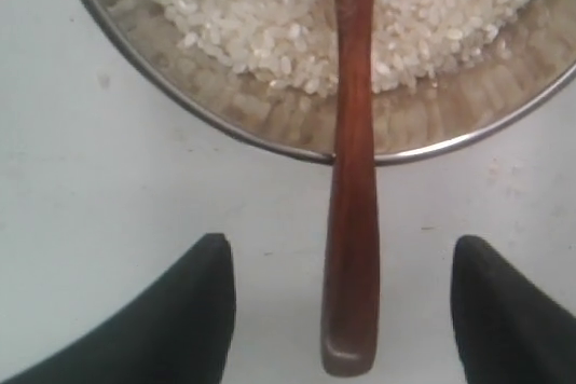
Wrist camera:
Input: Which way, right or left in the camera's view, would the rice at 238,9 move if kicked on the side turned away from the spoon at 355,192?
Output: right
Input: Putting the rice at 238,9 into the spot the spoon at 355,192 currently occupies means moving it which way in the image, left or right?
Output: right
